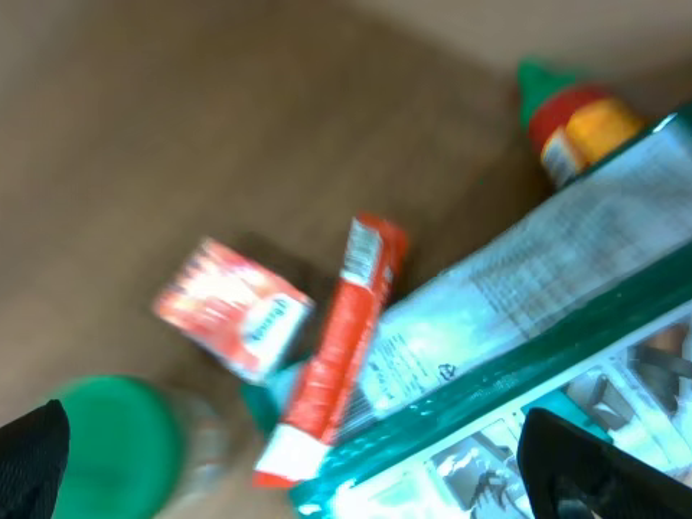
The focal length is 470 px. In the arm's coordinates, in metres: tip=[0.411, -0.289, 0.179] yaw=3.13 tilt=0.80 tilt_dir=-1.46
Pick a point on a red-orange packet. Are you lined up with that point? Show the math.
Red-orange packet: at (303, 437)
Spot straight below the gripper: (329, 433)
Offset right in the image: about -0.012 m
Offset up in the image: about -0.002 m
Image right, in the arm's axes = (cos(yaw), sin(yaw)) = (cos(3.13), sin(3.13)) = (-1.000, 0.012)
Image up, in the arm's axes = (-sin(yaw), cos(yaw)) = (-0.012, -1.000)
Move = offset right * image right + offset up * image up = -0.012 * (-1.000, 0.012) + (-0.002) * (-0.012, -1.000) = (0.012, 0.002) m
New position = tip + move = (0.411, -0.289) + (0.012, 0.002) = (0.423, -0.287) m
Distance to move = sqrt(0.012^2 + 0.002^2) = 0.012 m
Lined up (within 0.02 m)? 0.012 < 0.02, so yes
